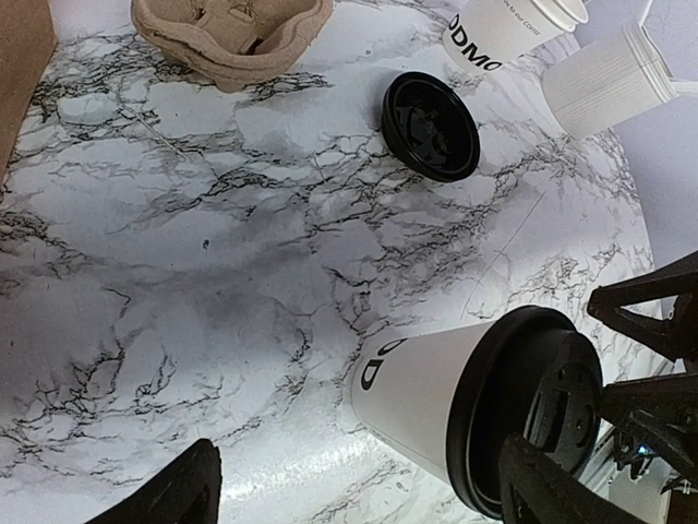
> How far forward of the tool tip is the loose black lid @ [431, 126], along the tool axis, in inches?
Approximately 9.2 inches.
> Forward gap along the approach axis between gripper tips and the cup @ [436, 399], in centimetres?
Approx. 3.5 centimetres.
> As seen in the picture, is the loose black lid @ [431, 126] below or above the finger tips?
The loose black lid @ [431, 126] appears above the finger tips in the picture.
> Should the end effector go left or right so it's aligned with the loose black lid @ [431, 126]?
Confirmed: right.
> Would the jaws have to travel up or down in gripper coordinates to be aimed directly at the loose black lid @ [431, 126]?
It's up in the gripper's frame.
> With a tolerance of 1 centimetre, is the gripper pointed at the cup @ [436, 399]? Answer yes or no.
No.
